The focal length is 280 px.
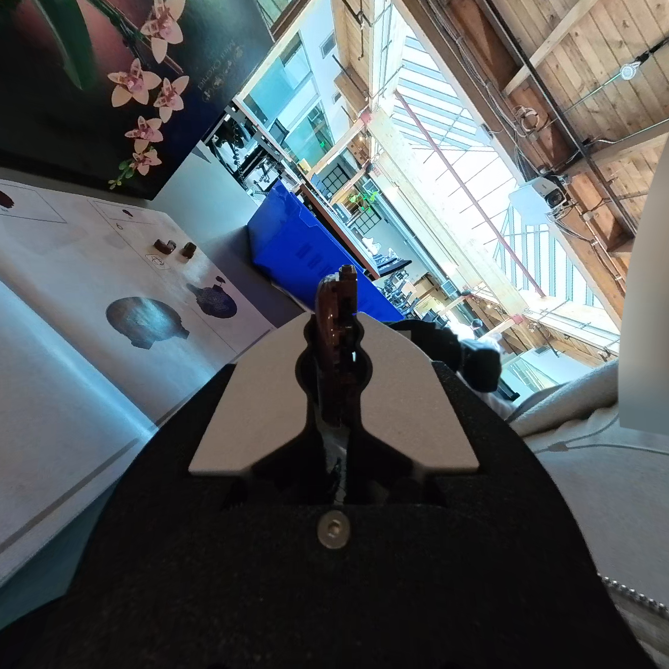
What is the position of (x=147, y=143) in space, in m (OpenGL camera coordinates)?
(-0.155, 0.159, -0.234)

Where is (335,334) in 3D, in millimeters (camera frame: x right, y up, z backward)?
(0, 0, -115)

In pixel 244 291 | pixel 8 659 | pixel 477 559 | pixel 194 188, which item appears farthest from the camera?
pixel 194 188

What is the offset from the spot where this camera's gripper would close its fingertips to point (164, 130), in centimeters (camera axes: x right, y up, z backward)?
(-14.3, 16.2, -9.1)

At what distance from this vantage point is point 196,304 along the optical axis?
0.243 m

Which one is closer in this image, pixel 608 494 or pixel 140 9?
pixel 140 9

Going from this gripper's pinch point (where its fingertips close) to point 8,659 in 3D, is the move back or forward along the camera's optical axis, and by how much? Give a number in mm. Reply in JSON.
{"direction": "back", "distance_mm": 72}

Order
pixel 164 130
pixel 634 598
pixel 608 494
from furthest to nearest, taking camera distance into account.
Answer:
pixel 164 130 → pixel 608 494 → pixel 634 598

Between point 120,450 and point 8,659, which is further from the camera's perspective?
point 120,450

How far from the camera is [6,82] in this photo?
14.5cm

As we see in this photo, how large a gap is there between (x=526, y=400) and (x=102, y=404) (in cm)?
45.1

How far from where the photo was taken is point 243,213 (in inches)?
22.26

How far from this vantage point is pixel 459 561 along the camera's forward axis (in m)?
0.045

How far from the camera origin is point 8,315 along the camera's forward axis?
4.88 inches

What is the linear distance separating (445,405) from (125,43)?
26.3cm

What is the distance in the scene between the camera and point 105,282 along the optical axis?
0.180 m

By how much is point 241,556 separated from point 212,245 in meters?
0.364

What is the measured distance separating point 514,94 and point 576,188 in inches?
53.91

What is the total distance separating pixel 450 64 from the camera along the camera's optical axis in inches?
134.28

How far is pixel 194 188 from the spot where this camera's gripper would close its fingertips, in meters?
0.420

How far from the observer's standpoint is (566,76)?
2.888 metres

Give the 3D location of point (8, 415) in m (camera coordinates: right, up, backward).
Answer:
(-0.119, -0.030, -0.103)

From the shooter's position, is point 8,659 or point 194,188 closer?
point 8,659

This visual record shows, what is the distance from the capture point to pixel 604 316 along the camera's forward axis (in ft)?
15.143

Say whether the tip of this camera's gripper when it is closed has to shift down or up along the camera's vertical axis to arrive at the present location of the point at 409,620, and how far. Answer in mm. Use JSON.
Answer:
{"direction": "down", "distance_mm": 50}

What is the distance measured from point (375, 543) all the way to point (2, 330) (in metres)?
0.167

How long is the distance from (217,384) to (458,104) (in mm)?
6040
